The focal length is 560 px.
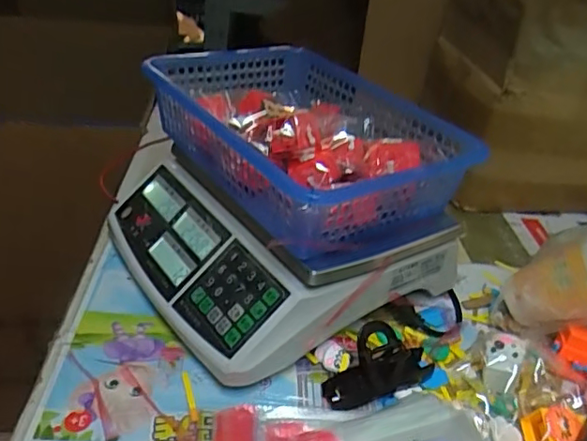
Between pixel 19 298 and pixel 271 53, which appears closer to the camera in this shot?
pixel 271 53

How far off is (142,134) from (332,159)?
1.194 ft

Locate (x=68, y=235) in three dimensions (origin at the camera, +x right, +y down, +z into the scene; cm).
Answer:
(-40.5, 2.8, 100.5)

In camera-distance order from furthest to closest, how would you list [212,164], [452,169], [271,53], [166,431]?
1. [271,53]
2. [212,164]
3. [452,169]
4. [166,431]

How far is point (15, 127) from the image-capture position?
0.85 metres

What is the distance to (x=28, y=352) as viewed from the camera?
1.03m

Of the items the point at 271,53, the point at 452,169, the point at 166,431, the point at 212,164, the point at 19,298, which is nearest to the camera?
the point at 166,431

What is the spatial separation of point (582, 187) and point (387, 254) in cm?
42.5

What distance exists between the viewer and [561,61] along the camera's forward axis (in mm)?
649

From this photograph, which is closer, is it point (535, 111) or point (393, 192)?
point (393, 192)

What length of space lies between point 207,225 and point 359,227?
0.15 meters

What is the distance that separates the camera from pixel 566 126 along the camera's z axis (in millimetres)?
701

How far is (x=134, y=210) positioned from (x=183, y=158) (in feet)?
0.26

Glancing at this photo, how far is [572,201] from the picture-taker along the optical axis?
78.3 centimetres

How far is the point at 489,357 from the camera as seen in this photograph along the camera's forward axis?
49.9cm

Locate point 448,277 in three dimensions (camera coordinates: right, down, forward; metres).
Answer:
(0.164, 0.060, 0.589)

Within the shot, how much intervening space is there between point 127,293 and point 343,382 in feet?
0.76

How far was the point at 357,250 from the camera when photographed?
1.564 feet

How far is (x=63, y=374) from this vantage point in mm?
471

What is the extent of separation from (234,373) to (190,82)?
1.083ft

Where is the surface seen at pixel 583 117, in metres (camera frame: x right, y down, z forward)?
(0.363, -0.128, 0.697)

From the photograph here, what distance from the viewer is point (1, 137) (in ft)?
2.78

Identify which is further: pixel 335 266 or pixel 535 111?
pixel 535 111
